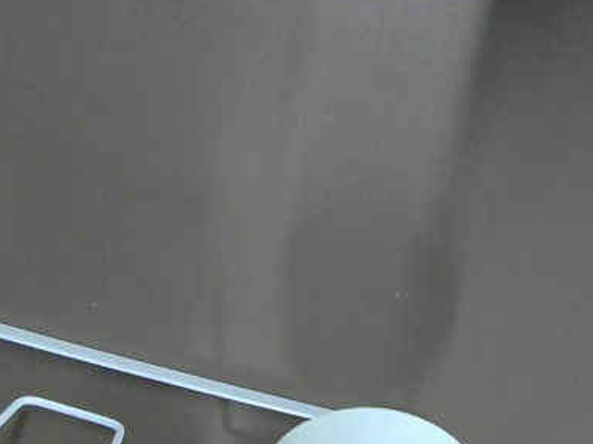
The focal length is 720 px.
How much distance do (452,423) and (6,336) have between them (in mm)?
196

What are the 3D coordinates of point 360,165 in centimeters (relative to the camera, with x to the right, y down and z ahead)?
(2.8, -2.4, 30.6)

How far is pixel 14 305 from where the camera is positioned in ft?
1.017

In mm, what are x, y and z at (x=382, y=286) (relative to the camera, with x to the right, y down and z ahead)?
(37, 28, 310)

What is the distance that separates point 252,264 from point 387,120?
8.4cm

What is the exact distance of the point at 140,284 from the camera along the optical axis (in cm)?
31.0

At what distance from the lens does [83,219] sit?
0.308m

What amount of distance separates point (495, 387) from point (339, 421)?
4.47 inches

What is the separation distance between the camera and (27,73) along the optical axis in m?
0.305

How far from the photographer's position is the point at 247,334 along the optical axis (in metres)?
0.311

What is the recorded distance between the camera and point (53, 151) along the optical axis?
1.006ft

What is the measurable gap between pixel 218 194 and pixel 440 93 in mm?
104

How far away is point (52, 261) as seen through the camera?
30.9cm

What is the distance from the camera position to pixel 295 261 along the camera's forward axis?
0.309m

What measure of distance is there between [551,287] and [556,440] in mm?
69

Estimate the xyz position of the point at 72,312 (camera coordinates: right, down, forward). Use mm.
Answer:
(-95, 39, 310)

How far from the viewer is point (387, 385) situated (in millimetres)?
312
